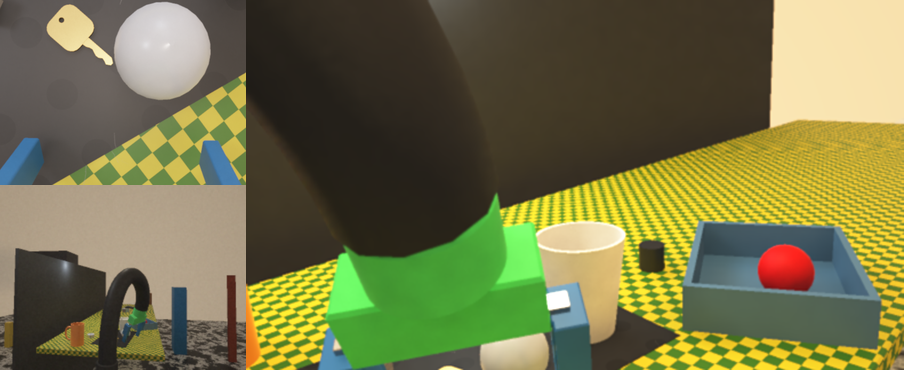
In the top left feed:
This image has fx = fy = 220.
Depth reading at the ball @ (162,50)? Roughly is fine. around 107 millimeters
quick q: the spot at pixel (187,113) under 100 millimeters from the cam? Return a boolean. false
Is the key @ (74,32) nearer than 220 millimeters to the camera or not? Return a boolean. true
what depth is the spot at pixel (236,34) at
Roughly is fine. around 164 millimeters
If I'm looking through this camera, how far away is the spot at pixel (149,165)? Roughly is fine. around 163 millimeters
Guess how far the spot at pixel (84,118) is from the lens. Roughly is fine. around 162 millimeters
